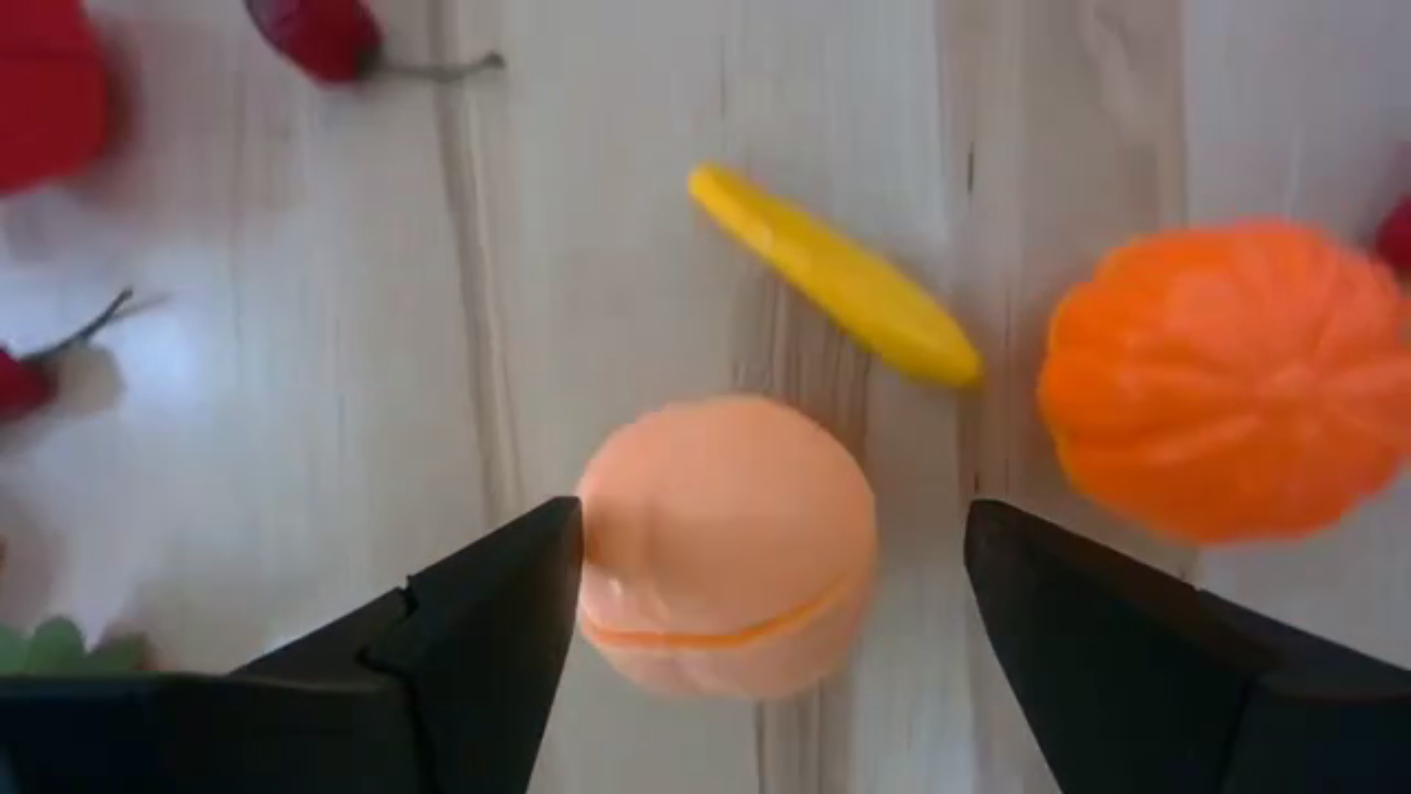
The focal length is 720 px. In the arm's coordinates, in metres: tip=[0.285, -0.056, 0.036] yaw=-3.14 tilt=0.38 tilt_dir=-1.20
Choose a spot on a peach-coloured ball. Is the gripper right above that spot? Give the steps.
Peach-coloured ball: at (722, 488)
Spot straight below the gripper: (780, 521)
Error right in the image ≈ -0.009 m
Error up in the image ≈ 0.005 m
Image right, in the arm's axes = (cos(yaw), sin(yaw)) = (cos(-3.14), sin(-3.14)) = (-1.000, -0.002)
Image up, in the arm's axes = (-sin(yaw), cos(yaw)) = (0.002, -1.000)
Move = error right × image right + error up × image up = -0.009 × (-1.000, -0.002) + 0.005 × (0.002, -1.000) = (0.009, -0.005) m
Target = tip + move = (0.285, -0.056) + (0.009, -0.005) = (0.294, -0.061) m
Length of the move = √(0.009² + (-0.005)²) = 0.010 m
Lined up (within 0.02 m)? 0.010 < 0.02, so yes
